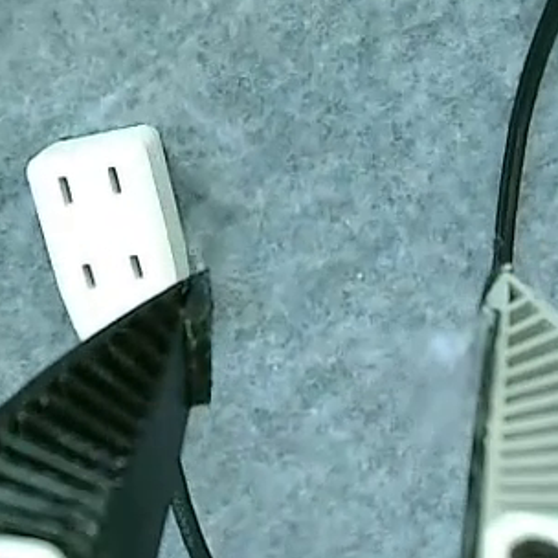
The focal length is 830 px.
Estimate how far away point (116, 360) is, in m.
0.110
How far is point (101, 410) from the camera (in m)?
0.101
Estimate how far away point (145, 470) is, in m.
0.099
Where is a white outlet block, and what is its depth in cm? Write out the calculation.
Position in the image: (103, 226)
Edges: (47, 247), (176, 211)
Size in the image = √((176 − 47)² + (247 − 211)²) = 134 px
Actual size ≈ 3.2 cm
Depth = focal length × actual size ÷ size in the image = 830 × 3.2 ÷ 134 = 19.8 cm
